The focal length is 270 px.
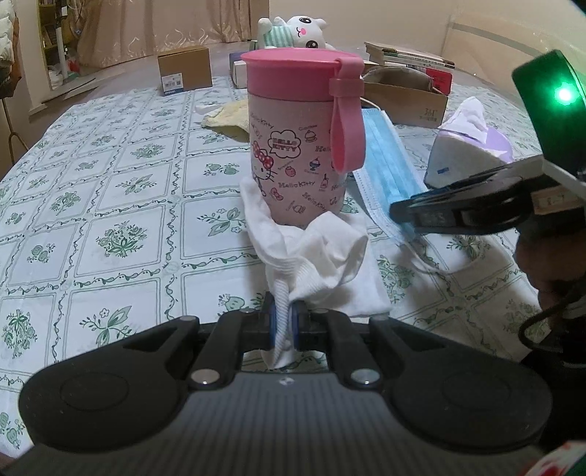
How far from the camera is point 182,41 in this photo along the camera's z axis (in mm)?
1592

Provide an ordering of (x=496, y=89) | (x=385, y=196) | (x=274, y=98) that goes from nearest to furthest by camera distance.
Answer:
(x=274, y=98)
(x=385, y=196)
(x=496, y=89)

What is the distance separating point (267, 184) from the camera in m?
0.216

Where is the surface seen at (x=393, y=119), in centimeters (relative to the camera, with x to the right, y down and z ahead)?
(17.7, -18.5, 39.9)

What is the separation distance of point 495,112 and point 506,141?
0.549m

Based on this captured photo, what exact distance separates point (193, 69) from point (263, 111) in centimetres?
50.4

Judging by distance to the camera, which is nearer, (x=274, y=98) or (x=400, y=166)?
(x=274, y=98)

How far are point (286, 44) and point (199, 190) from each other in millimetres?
473

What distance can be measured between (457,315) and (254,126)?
0.670ft

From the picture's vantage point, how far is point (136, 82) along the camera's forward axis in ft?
2.279

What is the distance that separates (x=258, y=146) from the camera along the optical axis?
7.86 inches

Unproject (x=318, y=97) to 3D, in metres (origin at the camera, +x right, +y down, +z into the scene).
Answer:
(0.021, -0.085, 0.158)

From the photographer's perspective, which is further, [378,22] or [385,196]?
[378,22]

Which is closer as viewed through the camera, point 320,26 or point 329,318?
point 329,318

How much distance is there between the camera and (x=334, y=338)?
0.261 ft

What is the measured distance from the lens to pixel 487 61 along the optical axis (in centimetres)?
106.0

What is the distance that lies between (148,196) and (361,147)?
0.207 m

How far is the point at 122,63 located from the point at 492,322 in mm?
2430

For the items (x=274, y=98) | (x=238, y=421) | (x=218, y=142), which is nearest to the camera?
(x=238, y=421)

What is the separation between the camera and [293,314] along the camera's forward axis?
0.377ft

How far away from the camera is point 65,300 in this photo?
0.525ft

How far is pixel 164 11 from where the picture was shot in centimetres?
136.9

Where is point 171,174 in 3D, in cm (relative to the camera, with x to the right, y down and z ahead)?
(-12.8, -6.4, 28.2)
